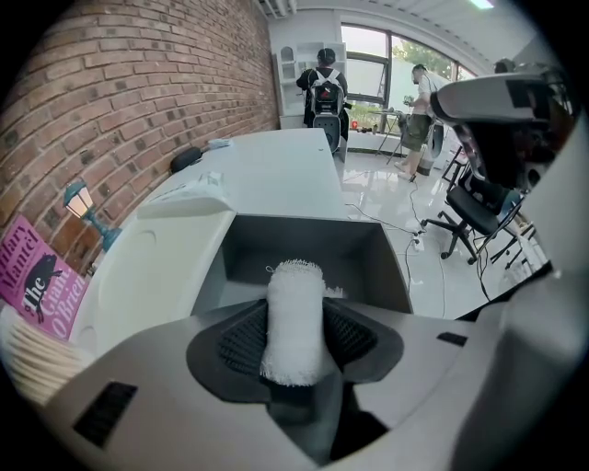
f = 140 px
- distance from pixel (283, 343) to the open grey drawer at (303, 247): 8.0 centimeters
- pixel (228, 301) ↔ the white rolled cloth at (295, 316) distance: 7.2 centimeters
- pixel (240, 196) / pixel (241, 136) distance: 75.2 centimeters
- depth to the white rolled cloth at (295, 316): 7.6 centimeters
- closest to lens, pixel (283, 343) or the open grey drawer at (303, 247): pixel (283, 343)
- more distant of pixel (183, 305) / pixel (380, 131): pixel (380, 131)
